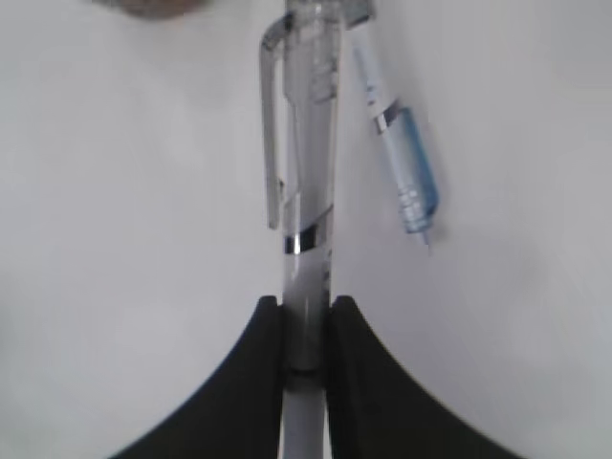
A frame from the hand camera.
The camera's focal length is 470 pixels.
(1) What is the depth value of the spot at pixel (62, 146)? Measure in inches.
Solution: Close to 8.5 inches.
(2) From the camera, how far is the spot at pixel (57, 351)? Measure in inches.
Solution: 9.6 inches.
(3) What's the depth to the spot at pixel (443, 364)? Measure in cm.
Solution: I'd estimate 21.4 centimeters.
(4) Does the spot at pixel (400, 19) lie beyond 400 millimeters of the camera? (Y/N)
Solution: N
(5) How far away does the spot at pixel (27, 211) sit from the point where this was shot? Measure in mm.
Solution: 227 millimeters or so.
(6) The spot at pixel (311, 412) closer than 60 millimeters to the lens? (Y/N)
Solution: N
